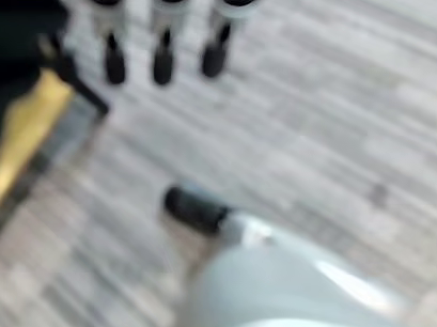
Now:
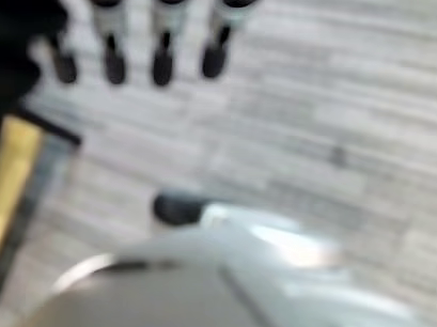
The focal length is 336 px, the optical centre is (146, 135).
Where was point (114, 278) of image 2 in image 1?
moved
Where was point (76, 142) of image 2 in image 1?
[103, 111]
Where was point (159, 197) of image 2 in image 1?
[174, 188]
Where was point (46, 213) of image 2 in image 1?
[57, 173]
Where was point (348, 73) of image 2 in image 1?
[414, 109]
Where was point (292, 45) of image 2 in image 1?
[359, 63]
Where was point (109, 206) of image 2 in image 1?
[121, 184]
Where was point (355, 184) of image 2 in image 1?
[388, 229]
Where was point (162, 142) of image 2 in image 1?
[192, 133]
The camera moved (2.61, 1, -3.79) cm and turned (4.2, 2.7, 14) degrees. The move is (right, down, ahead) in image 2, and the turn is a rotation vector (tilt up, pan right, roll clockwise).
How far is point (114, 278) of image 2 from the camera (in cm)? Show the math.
Same point in image 1: it moved, so can't triangulate
Estimated depth ~ 13.8 cm
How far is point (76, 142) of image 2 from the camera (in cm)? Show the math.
Same point in image 1: (103, 111)
Lens distortion: small
Without the rotation = (103, 111) rotated by (-4.2, -2.7, -14) degrees = (85, 148)
Shift in x = 85 - 76 = 9 px, too small to triangulate
Estimated depth ~ 69.9 cm
